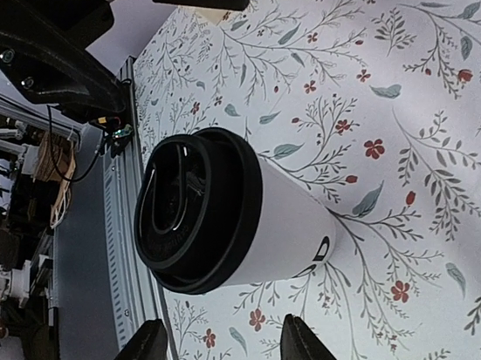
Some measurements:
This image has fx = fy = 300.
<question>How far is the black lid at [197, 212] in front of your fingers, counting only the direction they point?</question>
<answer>Something like 2.0 inches.</answer>
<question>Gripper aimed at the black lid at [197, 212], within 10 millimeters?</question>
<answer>No.</answer>
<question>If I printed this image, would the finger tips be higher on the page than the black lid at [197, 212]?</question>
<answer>No.</answer>
